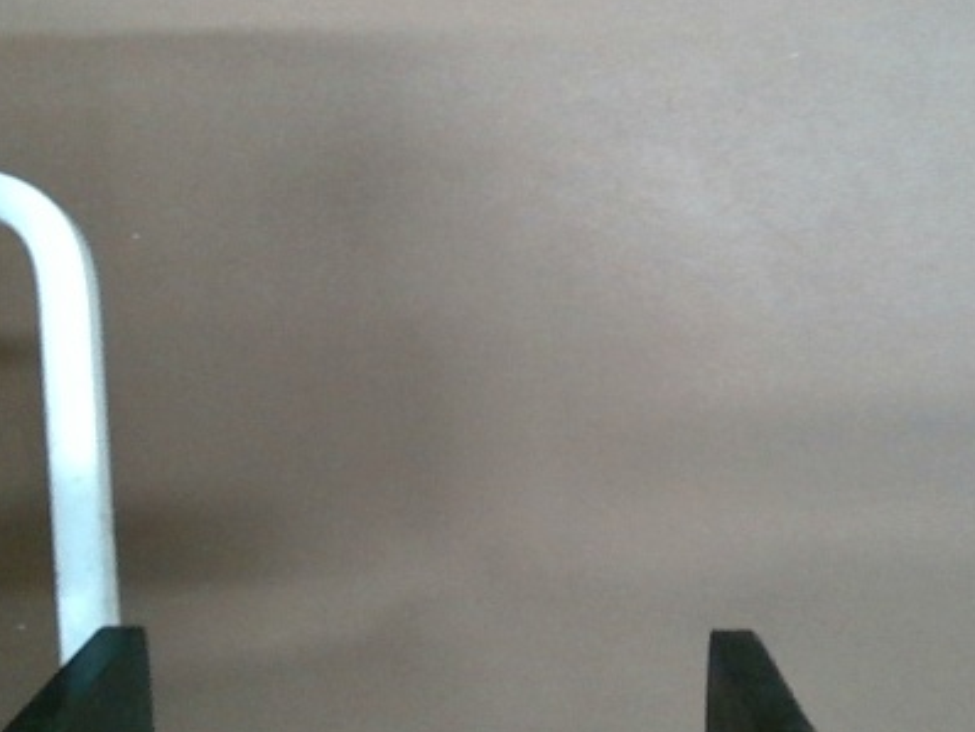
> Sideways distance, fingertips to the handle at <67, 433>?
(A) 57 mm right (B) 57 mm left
(B) 57 mm left
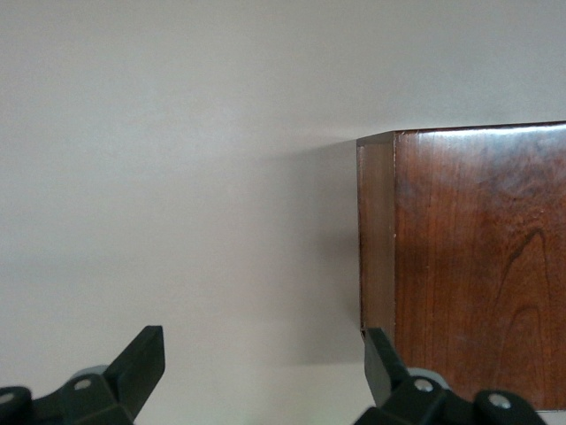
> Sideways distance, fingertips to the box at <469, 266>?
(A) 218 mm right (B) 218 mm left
(A) 218 mm right
